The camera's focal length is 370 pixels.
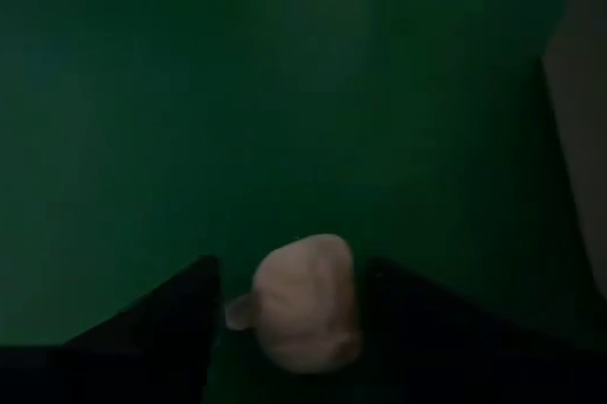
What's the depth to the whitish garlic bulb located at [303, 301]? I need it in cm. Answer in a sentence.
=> It's about 9 cm away.
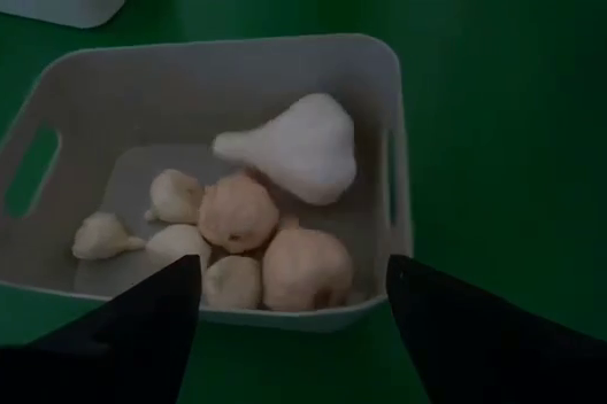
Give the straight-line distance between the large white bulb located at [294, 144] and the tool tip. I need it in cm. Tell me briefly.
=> Close to 11 cm.
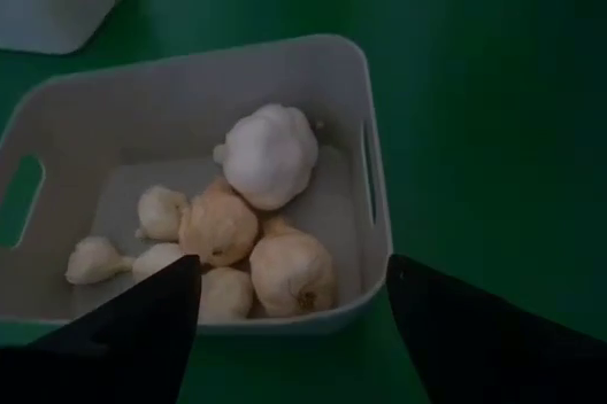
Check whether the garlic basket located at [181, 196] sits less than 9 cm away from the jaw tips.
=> no
